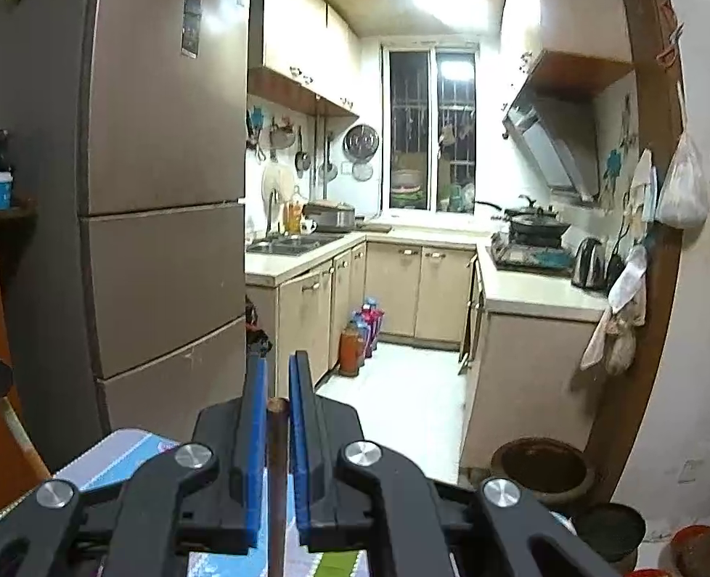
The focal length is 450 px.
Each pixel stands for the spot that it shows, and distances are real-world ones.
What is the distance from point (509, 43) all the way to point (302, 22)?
1.180 metres

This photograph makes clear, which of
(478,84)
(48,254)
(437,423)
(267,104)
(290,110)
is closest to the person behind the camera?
(48,254)

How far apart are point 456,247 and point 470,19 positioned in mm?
1612

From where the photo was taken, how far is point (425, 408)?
2352 mm

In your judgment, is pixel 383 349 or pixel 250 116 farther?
pixel 383 349

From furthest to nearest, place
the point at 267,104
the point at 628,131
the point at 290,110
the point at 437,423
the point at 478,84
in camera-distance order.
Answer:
the point at 478,84 → the point at 290,110 → the point at 267,104 → the point at 437,423 → the point at 628,131

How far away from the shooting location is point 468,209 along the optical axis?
11.323 ft

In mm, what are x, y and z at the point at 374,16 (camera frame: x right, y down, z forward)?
(209, -1883, 2706)

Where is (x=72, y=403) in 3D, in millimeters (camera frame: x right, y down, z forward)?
(-652, 288, 876)

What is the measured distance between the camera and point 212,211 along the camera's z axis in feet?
3.612

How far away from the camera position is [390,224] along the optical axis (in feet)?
10.933

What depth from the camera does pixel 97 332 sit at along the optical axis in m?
0.791

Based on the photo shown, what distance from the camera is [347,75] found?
9.583 feet

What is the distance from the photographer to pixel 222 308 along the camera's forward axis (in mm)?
1205

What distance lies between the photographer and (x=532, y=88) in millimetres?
1818

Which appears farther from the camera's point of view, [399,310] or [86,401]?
[399,310]

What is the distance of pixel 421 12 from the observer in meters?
2.603

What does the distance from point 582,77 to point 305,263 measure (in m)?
1.494

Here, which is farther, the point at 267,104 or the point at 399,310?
the point at 399,310

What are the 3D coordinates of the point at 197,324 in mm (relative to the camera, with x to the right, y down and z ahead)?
(-403, 95, 1101)

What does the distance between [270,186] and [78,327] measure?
2.035 m

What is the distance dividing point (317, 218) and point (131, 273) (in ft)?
7.158

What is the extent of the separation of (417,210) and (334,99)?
122.3 centimetres
